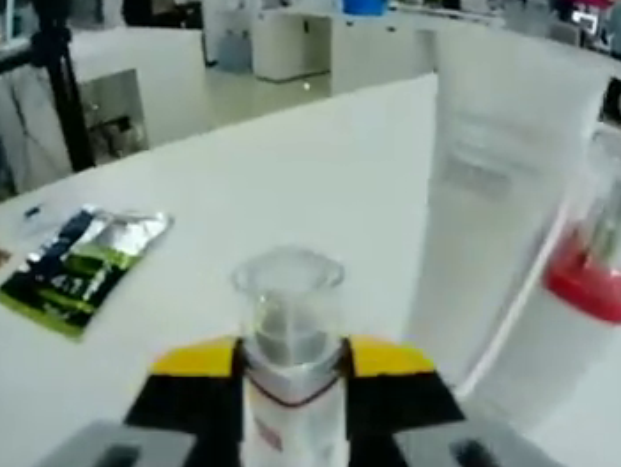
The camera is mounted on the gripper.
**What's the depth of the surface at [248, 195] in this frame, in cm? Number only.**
38.6

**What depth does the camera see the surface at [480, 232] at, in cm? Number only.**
11.9

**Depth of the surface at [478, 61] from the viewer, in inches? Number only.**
3.9

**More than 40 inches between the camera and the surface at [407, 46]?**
Yes.

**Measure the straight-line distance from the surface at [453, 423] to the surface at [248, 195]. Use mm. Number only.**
341

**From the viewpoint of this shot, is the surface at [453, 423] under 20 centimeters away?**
Yes.

